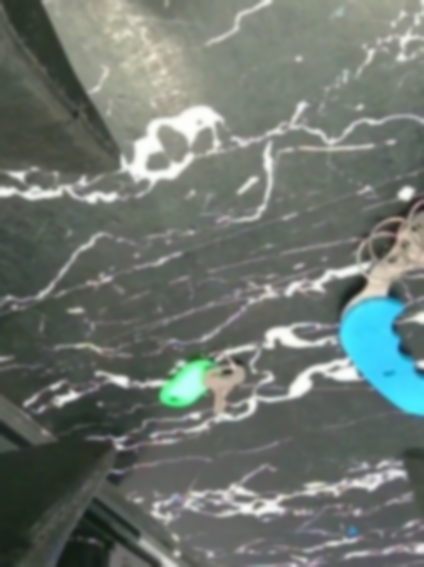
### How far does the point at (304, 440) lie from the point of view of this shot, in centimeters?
~39 centimeters

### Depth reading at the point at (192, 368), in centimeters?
~33 centimeters

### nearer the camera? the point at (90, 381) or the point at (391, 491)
the point at (90, 381)

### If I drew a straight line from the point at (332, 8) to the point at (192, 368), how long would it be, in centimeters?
~20 centimeters

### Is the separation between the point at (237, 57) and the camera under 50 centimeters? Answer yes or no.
yes

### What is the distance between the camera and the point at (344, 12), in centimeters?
~20 centimeters

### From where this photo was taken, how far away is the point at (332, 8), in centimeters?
~20 centimeters

